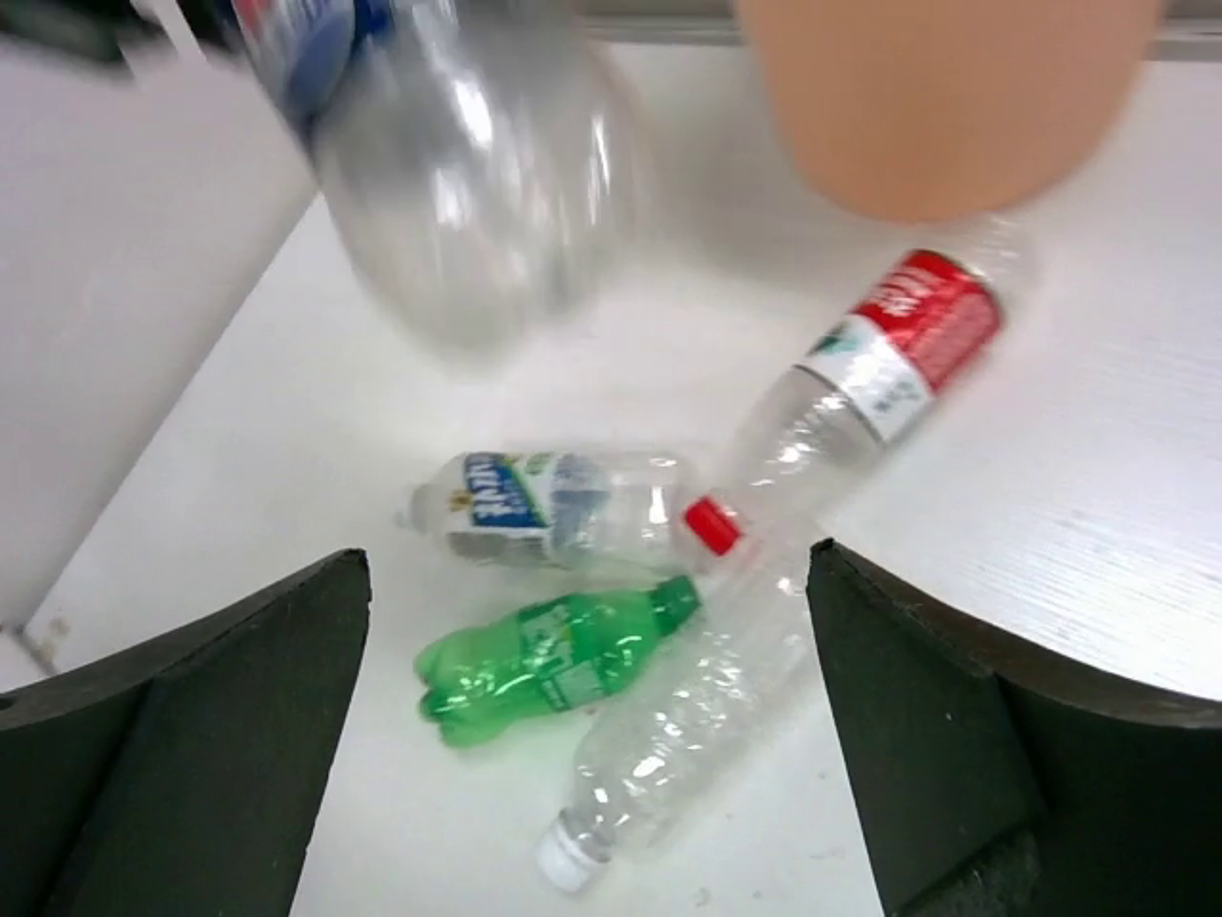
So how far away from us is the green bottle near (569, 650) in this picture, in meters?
Looks like 0.386 m.
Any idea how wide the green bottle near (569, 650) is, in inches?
I'd say 2.2 in.
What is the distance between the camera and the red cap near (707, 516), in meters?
That's 0.393 m.
